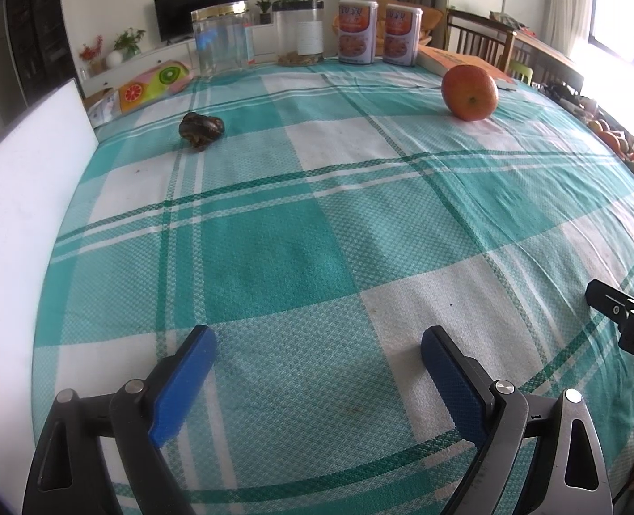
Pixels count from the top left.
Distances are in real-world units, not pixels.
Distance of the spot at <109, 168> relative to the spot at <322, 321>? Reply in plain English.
roughly 25.0 centimetres

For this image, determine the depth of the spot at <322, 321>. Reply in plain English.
The spot at <322, 321> sits about 11.9 centimetres away.

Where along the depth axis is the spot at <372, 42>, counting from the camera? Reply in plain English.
I'd estimate 34.2 centimetres.

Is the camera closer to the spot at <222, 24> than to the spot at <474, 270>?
No

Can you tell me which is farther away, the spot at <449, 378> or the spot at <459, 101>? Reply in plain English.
It's the spot at <459, 101>.

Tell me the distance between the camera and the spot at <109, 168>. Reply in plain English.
20.4 centimetres.

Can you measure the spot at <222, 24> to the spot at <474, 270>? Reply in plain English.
Close to 42.6 centimetres.

